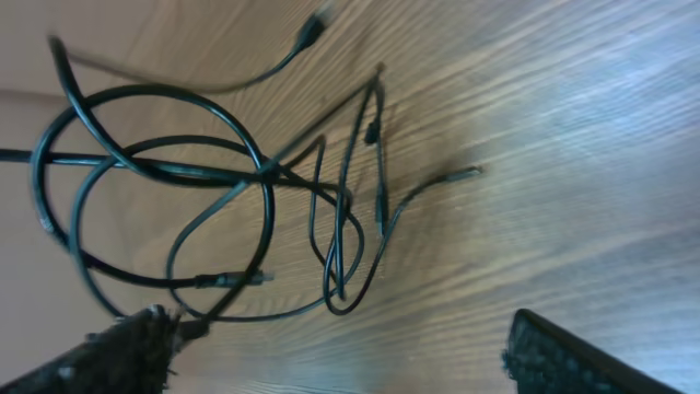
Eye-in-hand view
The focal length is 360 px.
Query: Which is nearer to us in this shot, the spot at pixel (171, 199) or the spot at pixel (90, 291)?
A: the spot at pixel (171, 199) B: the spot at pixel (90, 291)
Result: A
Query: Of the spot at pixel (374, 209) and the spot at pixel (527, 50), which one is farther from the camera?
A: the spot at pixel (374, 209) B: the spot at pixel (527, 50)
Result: A
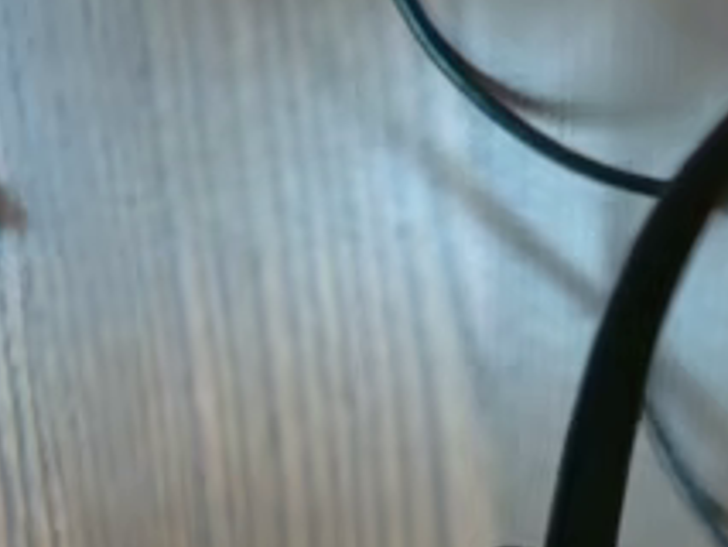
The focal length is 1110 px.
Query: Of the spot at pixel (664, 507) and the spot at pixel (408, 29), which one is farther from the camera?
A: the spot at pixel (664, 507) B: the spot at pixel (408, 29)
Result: A
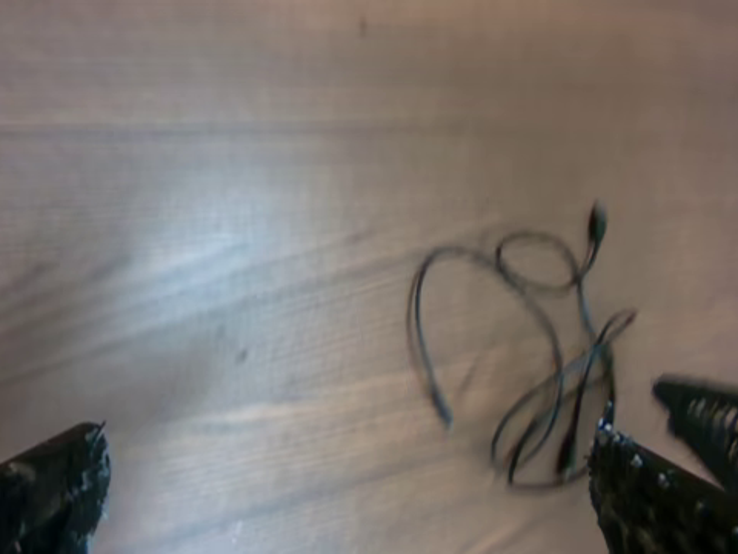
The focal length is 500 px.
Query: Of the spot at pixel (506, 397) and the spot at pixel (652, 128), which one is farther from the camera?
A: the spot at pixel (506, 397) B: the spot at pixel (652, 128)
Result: B
